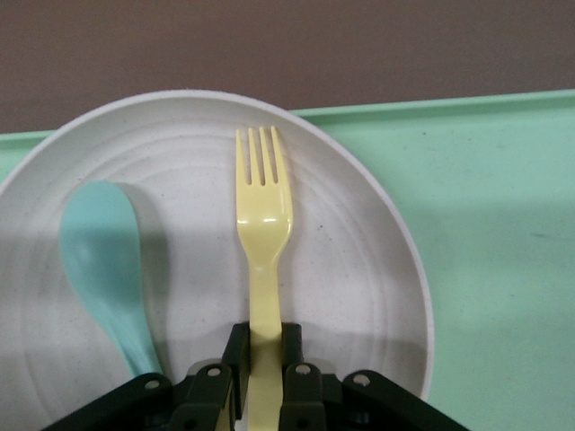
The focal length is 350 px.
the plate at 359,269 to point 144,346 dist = 10.2cm
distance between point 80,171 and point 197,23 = 8.8cm
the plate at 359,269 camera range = 15.4cm
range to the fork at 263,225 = 15.2cm
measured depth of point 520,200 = 15.6cm
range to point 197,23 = 16.6cm
